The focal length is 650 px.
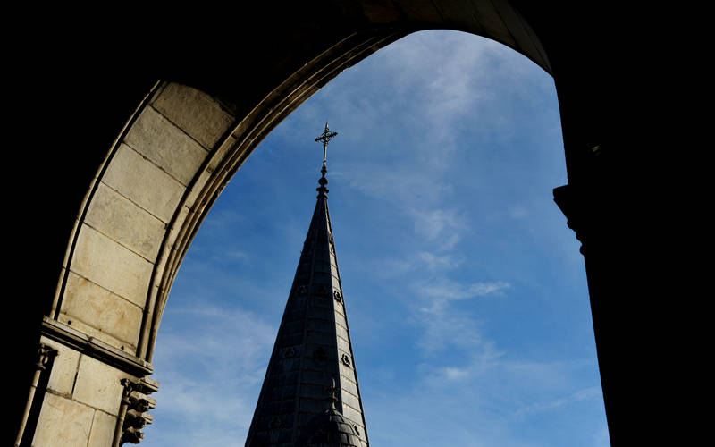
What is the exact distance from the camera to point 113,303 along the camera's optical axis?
254 inches

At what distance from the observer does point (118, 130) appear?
6.58 meters

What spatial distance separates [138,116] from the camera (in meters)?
6.70

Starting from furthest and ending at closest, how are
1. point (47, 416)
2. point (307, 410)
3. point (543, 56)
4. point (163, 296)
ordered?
point (307, 410), point (163, 296), point (47, 416), point (543, 56)

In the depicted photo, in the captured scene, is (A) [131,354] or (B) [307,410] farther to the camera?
(B) [307,410]

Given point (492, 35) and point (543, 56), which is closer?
point (543, 56)

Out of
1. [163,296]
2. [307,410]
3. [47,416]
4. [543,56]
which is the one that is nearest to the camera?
[543,56]

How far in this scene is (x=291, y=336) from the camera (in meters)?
33.3

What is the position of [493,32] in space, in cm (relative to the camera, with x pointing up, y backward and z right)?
(169, -572, 121)

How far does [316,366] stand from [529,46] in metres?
27.7

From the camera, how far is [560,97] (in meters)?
3.76

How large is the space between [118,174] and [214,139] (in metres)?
1.17

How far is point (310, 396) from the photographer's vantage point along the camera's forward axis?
30.1 m

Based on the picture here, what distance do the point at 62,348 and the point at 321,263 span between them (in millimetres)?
30476

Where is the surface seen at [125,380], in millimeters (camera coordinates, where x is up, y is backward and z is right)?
(-1527, -6297, -2258)

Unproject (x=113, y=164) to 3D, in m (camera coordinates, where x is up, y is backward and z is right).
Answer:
(0.61, -6.59, -2.49)

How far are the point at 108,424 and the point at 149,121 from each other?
3054 mm

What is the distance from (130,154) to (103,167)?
341 mm

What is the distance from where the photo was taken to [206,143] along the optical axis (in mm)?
7320

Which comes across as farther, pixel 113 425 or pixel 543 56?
pixel 113 425

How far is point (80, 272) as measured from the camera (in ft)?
20.5

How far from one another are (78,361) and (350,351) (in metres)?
27.7

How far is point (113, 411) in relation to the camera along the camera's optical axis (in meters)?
6.11
